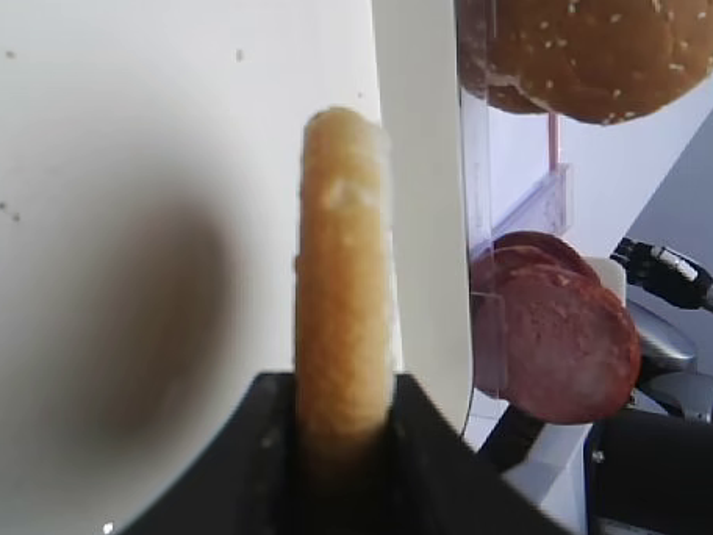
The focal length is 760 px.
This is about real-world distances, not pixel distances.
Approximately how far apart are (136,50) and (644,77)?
0.161 meters

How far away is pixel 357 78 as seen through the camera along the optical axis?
0.232 meters

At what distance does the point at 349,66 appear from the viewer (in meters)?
0.227

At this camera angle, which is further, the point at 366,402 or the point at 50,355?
the point at 50,355

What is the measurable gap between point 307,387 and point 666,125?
2.250ft

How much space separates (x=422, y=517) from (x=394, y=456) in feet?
0.057

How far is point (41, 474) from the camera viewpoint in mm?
148

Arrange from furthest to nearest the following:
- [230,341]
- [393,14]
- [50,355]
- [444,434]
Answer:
[393,14]
[230,341]
[50,355]
[444,434]

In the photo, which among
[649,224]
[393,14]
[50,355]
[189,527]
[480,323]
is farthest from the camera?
[649,224]

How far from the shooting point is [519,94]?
268 millimetres

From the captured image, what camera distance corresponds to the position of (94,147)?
149mm

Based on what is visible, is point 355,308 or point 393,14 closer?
point 355,308

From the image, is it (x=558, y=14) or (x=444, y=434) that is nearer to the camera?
(x=444, y=434)

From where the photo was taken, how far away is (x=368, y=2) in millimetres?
233

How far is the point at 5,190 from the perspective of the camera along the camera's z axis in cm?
13.3

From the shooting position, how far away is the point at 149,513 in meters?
0.078

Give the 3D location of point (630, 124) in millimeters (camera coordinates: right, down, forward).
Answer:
(204, -107, 579)

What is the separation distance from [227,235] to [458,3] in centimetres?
10.7

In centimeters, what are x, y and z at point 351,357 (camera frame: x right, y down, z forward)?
(-0.1, 1.2, 9.9)

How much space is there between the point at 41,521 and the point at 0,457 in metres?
0.018

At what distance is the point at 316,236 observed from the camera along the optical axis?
0.100 m

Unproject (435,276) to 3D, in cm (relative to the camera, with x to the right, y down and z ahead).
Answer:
(2.8, 0.3, 26.8)

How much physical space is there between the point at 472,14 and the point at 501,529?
0.197m
